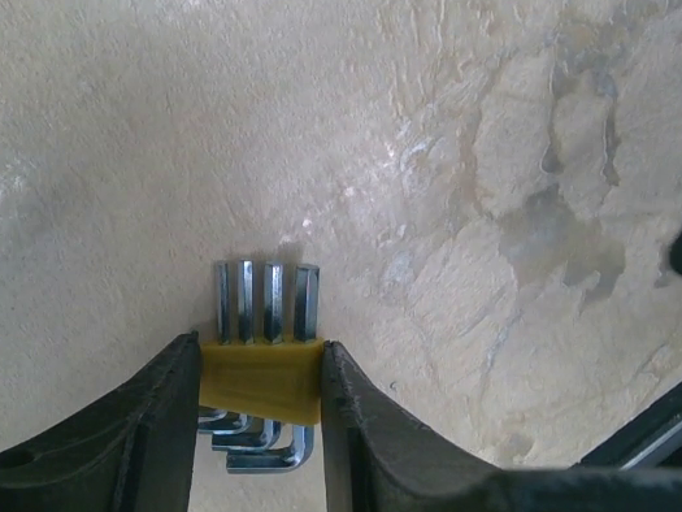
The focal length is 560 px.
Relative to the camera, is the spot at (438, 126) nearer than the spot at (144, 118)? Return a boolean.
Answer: false
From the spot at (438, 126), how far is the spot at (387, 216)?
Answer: I'd say 27 millimetres.
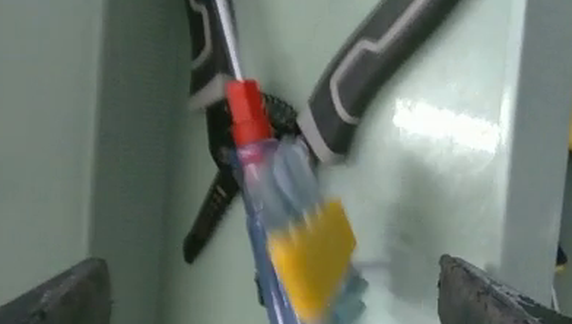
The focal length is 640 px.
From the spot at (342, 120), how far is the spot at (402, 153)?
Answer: I'd say 22 millimetres.
